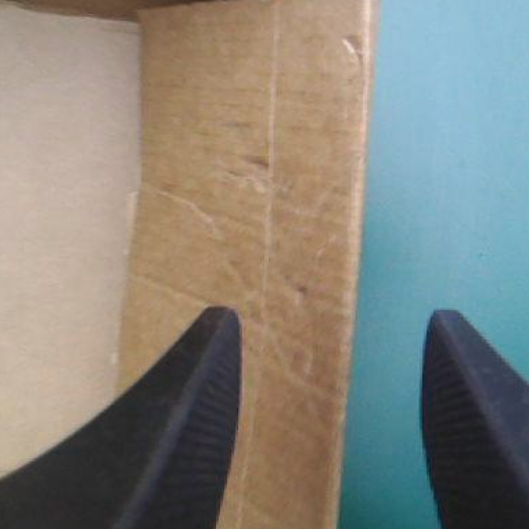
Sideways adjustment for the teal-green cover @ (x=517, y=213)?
Right by 7.0 centimetres.

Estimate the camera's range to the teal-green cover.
25.4 centimetres.

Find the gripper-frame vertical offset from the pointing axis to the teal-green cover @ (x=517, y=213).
Down by 2.9 centimetres.

